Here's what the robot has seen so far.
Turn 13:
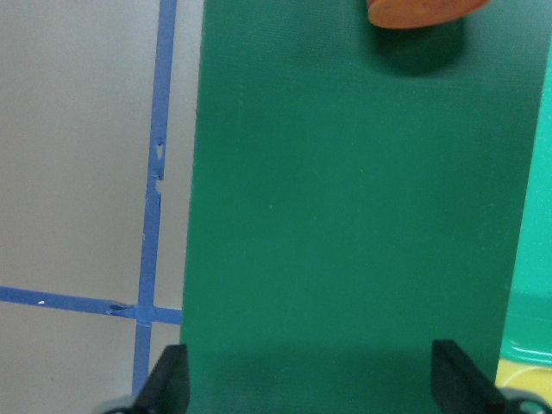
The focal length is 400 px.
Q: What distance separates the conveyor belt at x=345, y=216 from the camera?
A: 7.1 inches.
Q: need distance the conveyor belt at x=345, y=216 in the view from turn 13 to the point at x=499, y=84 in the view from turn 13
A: 3.5 inches.
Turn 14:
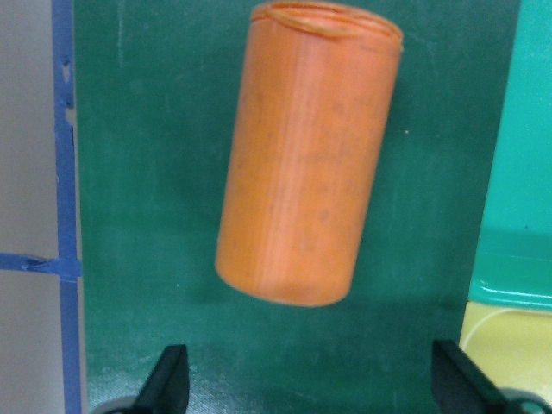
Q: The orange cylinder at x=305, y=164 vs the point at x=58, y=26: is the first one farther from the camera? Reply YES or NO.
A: NO.
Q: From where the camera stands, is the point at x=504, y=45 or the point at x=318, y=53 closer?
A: The point at x=318, y=53.
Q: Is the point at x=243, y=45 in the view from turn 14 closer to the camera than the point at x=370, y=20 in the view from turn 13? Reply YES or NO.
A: YES.
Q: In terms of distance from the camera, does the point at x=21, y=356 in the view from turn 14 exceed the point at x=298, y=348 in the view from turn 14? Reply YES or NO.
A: YES.
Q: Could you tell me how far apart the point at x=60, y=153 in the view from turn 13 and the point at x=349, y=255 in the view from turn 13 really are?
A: 7.5 inches.
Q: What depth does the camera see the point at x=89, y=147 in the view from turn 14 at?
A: 5.6 inches.
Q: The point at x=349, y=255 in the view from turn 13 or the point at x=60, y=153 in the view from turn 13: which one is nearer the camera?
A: The point at x=349, y=255 in the view from turn 13.
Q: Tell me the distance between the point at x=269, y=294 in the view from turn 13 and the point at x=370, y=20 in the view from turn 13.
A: 5.1 inches.
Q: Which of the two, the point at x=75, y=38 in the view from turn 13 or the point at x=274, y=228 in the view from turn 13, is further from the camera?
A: The point at x=75, y=38 in the view from turn 13.
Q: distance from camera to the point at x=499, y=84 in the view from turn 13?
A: 6.8 inches.
